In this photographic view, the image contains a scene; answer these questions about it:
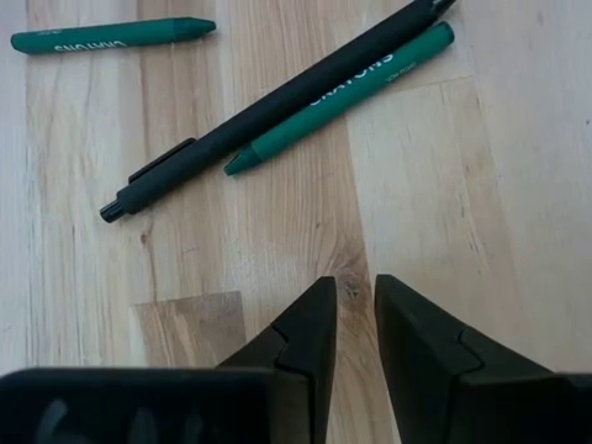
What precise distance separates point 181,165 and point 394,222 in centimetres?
7.6

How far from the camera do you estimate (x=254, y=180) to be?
0.142 metres

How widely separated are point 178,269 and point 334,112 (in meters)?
0.077

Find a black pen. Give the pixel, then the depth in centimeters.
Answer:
(269, 111), 13.8 centimeters

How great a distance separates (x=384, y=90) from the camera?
0.443 feet

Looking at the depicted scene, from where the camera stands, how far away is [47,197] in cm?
16.2

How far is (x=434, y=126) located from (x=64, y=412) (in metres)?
0.124

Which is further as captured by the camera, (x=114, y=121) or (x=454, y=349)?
(x=114, y=121)

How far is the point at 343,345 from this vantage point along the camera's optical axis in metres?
0.125

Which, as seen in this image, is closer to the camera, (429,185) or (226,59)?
(429,185)

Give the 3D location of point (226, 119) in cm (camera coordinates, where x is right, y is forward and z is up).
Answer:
(-2.5, 14.9, 3.8)

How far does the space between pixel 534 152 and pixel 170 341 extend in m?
0.135

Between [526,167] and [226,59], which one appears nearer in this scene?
[526,167]

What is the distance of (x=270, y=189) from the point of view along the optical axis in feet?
0.458

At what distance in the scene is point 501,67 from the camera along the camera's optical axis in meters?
0.127

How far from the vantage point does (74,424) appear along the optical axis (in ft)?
0.121

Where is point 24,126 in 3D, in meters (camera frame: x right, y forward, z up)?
(-0.112, 0.171, 0.039)

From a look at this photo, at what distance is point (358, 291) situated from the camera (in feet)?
0.415
